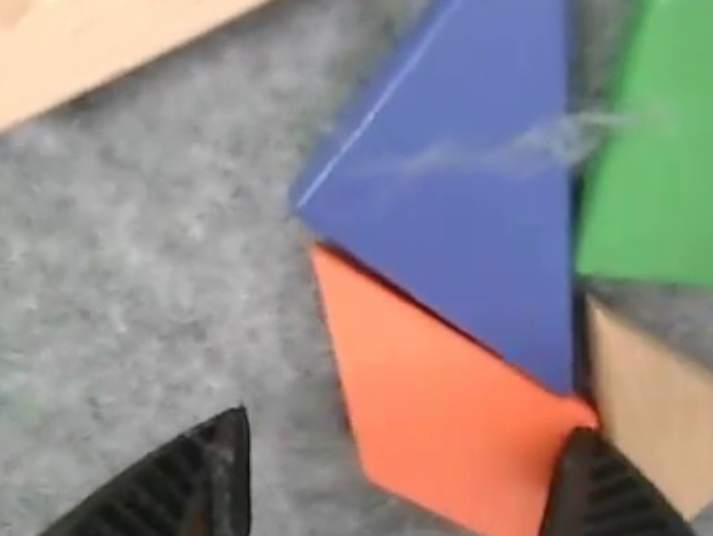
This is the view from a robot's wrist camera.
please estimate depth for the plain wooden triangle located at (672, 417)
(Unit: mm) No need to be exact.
117mm
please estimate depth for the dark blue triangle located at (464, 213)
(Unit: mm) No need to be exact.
104mm
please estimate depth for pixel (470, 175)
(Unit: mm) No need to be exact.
102mm
